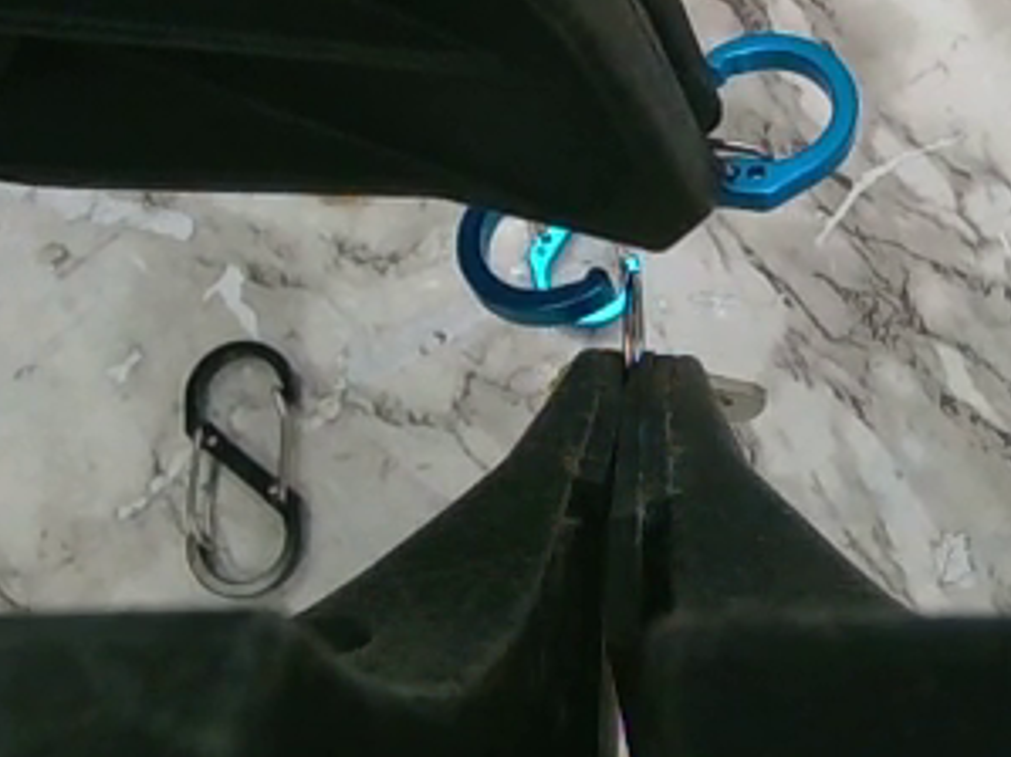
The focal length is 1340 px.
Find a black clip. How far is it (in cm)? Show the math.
Location: (218, 451)
Opposite edges: (191, 469), (285, 469)
Size in pixels = 285 - 191 = 94 px
Physical size: about 1.9 cm
Depth = focal length * physical size / size in pixels = 1340 * 1.9 / 94 = 27.1 cm
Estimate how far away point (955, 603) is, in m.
0.264
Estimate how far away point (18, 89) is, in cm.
11.8
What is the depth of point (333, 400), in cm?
27.2
